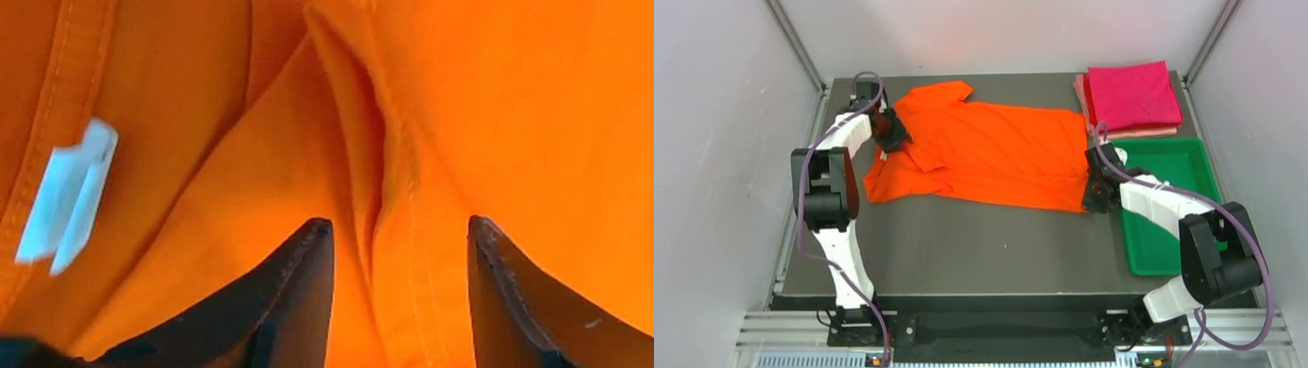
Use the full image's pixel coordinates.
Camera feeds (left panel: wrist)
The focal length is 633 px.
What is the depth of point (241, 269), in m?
0.17
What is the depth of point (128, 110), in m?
0.14
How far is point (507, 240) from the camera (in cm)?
12.8
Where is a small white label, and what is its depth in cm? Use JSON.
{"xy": [66, 191], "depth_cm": 14.3}
